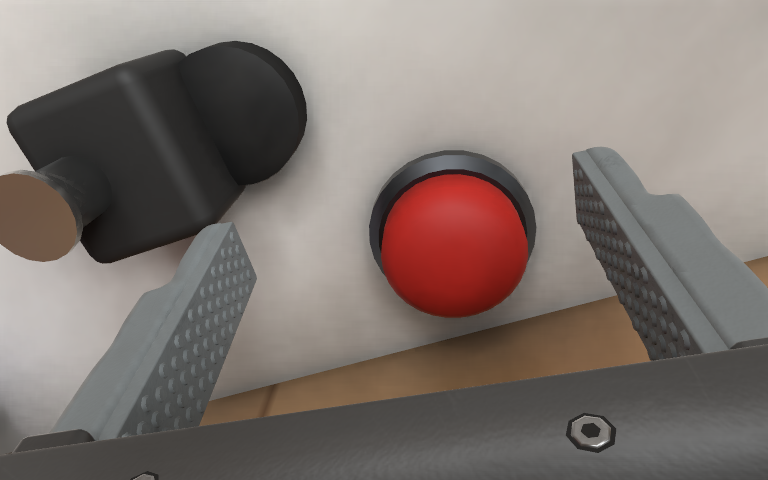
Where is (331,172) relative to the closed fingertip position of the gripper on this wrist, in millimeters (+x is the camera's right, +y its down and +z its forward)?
(-25, -20, 61)

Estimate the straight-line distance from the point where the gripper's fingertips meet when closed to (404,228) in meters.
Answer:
0.038

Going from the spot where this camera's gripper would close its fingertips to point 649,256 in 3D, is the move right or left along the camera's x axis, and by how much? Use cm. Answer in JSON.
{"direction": "right", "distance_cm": 4.2}

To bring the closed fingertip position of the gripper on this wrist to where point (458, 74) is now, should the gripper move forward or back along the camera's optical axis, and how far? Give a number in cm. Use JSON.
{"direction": "forward", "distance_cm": 4.2}

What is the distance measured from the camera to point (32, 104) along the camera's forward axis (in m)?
0.165

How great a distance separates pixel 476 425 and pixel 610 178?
8.2cm

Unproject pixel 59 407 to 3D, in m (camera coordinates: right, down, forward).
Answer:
(-0.160, 0.083, 0.276)

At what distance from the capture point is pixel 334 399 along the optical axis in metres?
0.234

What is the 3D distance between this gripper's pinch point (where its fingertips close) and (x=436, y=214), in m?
0.035

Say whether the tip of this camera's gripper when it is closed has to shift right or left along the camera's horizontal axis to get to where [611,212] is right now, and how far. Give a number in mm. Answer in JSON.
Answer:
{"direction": "right", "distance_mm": 41}

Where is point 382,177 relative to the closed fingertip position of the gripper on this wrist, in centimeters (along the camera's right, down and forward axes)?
(-0.6, -1.8, 6.1)

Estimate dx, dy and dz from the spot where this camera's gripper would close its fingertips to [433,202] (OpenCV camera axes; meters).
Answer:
(0.011, -0.007, 0.035)

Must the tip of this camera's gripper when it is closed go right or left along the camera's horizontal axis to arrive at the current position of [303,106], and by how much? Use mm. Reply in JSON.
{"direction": "left", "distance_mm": 34}

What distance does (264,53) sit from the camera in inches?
7.46

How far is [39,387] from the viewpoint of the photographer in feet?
0.888

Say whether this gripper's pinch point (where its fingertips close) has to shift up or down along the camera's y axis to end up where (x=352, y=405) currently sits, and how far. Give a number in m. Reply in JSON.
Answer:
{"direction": "down", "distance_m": 0.026}

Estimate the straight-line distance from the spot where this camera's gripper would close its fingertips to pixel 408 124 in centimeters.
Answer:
6.3

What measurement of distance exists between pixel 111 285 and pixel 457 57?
0.567 ft

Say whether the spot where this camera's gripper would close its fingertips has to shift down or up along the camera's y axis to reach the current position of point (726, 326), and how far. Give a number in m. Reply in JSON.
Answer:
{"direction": "down", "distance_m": 0.018}
